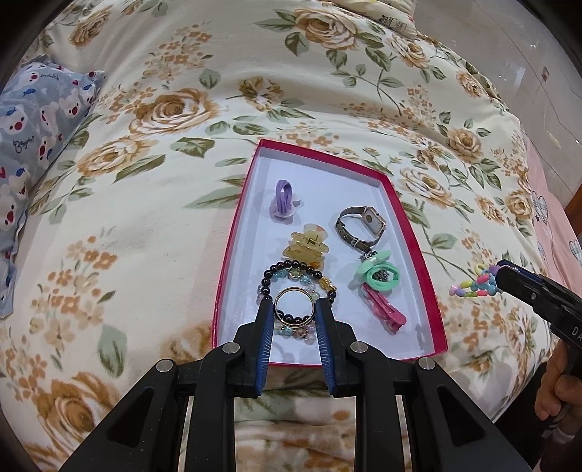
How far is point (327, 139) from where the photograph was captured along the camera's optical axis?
40.2 cm

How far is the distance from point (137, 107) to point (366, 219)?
0.49 meters

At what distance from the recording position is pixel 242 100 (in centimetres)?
38.9

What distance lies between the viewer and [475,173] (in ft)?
1.81

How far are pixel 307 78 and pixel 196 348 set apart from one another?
53.2cm

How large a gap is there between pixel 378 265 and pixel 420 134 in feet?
1.85

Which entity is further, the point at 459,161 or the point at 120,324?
the point at 459,161

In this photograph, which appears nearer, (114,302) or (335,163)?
(114,302)

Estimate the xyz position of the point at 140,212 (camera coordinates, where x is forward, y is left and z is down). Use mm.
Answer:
(225, 189, -44)

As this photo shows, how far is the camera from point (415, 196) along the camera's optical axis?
361 mm

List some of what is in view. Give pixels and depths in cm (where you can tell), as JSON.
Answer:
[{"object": "pink clip", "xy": [385, 309], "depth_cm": 19.9}, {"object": "watch", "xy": [359, 225], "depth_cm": 27.7}, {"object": "red box", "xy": [232, 232], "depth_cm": 19.2}, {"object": "pink cloth", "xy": [553, 225]}, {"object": "green hair tie", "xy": [378, 275]}, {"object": "gold ring", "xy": [294, 305]}]

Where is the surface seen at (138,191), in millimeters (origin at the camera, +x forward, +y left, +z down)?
(244, 212, -77)

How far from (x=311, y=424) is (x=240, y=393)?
0.377ft

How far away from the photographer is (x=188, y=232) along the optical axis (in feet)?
0.70

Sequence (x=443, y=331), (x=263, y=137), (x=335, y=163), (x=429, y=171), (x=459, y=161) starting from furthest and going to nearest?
(x=459, y=161) → (x=429, y=171) → (x=263, y=137) → (x=335, y=163) → (x=443, y=331)

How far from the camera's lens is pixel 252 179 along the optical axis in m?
0.27

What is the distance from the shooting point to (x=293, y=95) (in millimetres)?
421

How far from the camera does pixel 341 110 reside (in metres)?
0.47
